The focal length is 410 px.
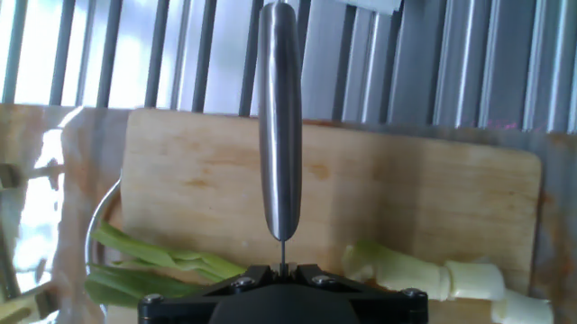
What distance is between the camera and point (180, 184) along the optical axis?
1.060 feet

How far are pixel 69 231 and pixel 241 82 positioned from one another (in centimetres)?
18.9

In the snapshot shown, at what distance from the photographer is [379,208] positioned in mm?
325

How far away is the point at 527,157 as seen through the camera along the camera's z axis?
33.1 centimetres

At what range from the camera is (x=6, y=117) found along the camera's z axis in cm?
34.3

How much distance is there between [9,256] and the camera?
340 mm

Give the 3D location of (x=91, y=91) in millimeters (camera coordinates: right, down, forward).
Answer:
(-168, -56, 344)

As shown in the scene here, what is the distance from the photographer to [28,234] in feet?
1.116

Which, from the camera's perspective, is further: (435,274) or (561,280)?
(561,280)

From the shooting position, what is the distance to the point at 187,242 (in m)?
0.322

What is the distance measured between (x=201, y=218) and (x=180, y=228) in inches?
0.71

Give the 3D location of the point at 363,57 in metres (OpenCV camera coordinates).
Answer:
(0.062, -0.086, 0.347)

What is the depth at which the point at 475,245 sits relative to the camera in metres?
0.325

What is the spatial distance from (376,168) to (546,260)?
167 millimetres

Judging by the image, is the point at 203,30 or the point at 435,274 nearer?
the point at 435,274

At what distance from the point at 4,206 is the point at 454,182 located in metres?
0.370

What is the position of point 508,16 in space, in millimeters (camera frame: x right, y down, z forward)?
(186, -121, 349)

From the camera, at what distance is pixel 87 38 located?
1.134 ft

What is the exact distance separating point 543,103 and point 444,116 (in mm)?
85

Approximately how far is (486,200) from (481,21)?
0.152 m
